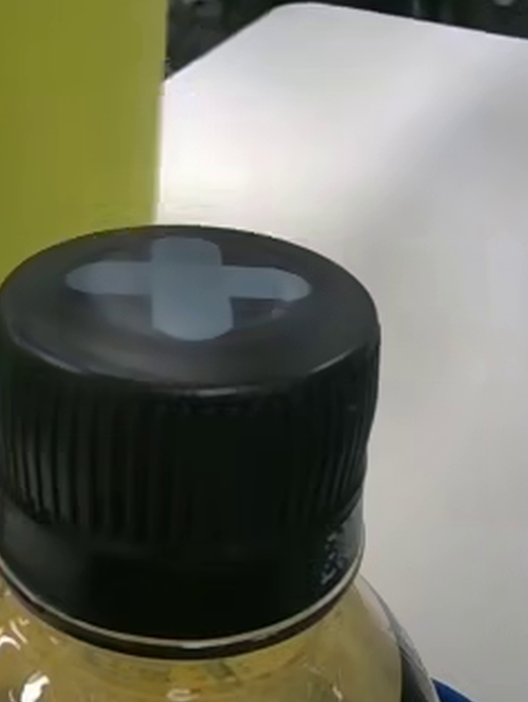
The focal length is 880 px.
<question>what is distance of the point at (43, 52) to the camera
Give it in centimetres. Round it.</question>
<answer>39 cm</answer>
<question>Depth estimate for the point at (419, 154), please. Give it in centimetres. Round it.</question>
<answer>69 cm</answer>
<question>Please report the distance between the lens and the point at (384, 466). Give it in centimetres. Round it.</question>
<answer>44 cm</answer>
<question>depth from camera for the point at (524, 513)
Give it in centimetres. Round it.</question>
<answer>42 cm</answer>
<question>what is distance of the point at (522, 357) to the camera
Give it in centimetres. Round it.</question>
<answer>51 cm</answer>
